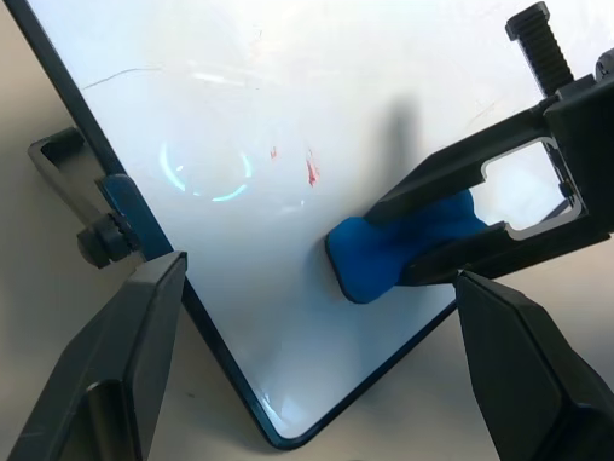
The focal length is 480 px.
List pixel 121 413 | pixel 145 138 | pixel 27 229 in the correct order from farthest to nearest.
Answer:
pixel 27 229 → pixel 145 138 → pixel 121 413

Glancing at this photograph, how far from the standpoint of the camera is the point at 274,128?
6.51 inches

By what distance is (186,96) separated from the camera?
0.14m

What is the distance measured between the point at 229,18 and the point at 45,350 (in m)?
0.14

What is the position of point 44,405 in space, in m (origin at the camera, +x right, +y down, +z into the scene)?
(-0.040, 0.027, 0.069)

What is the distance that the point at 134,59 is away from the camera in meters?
0.13

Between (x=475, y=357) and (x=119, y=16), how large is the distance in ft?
0.42

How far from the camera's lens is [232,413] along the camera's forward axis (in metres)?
0.19

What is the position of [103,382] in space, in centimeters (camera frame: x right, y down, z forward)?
(-3.3, 2.4, 7.4)

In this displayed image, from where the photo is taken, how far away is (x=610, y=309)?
0.926 ft

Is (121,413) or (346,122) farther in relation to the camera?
(346,122)

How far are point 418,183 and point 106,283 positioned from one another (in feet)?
0.44

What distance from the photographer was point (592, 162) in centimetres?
14.8

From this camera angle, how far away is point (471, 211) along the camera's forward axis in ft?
0.70

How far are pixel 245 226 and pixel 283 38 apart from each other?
6.4 cm

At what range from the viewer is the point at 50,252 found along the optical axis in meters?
0.20

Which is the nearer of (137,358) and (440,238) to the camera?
(137,358)

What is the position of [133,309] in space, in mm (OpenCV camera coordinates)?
(-34, 15, 90)

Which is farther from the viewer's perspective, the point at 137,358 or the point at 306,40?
the point at 306,40

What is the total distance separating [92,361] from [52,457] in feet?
0.06

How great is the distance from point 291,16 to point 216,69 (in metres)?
0.03

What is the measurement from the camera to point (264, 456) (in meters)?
0.19

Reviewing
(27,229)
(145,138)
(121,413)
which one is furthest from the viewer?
(27,229)
